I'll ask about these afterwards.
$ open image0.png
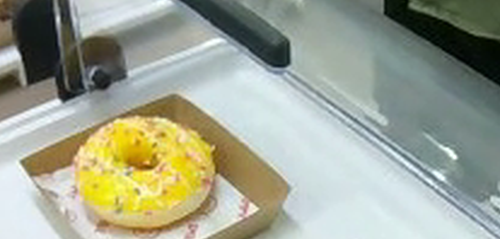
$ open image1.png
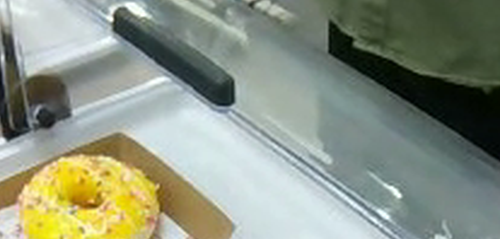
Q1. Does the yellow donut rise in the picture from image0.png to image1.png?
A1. no

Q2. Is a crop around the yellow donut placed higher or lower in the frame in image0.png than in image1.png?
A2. higher

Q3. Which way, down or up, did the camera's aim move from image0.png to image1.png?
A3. up

